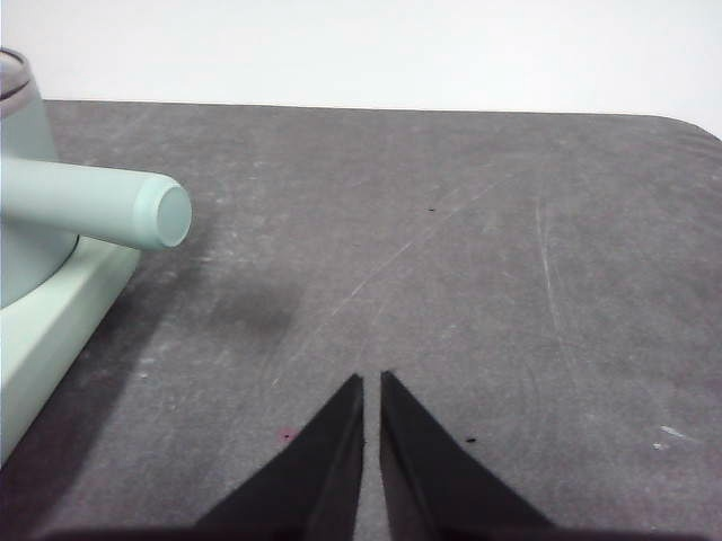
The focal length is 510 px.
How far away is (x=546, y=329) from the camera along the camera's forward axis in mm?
325

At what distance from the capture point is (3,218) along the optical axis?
22.1 centimetres

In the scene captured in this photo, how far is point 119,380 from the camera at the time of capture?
27.5 cm

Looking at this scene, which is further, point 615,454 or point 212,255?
point 212,255

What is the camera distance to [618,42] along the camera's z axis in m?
0.637

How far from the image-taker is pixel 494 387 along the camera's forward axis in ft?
0.930

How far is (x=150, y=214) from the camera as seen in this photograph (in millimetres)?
197

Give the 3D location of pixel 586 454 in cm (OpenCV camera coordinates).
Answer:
(10.5, 9.1, 24.9)

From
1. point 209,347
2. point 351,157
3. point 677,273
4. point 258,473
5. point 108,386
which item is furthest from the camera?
point 351,157

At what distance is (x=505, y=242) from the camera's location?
0.413m

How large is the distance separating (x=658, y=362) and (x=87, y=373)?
0.327 m

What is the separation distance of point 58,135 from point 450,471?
2.073ft

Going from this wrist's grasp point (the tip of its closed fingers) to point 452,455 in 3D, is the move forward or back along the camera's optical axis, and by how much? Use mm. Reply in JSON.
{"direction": "back", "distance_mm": 40}

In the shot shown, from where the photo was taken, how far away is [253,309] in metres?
0.331

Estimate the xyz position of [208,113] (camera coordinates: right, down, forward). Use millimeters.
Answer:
(-207, -199, 653)

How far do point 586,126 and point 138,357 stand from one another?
0.602 metres

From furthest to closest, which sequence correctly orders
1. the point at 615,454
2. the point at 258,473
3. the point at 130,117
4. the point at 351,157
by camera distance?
the point at 130,117 > the point at 351,157 > the point at 615,454 > the point at 258,473

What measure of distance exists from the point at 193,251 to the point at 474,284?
209 millimetres

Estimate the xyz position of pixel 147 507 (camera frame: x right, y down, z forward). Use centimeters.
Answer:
(-9.4, 10.1, 21.7)

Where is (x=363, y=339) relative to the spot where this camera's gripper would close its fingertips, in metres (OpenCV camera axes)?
(-0.005, 0.014, 0.187)

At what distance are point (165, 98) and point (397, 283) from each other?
0.502 m

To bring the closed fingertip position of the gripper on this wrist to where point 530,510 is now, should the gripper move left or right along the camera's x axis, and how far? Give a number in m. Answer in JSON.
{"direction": "right", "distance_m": 0.021}

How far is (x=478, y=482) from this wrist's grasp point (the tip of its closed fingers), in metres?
0.050

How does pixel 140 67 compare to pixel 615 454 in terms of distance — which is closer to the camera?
pixel 615 454

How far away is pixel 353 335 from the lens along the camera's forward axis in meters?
0.314

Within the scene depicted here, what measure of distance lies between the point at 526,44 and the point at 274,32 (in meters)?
0.316

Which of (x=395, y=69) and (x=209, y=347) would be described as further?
(x=395, y=69)
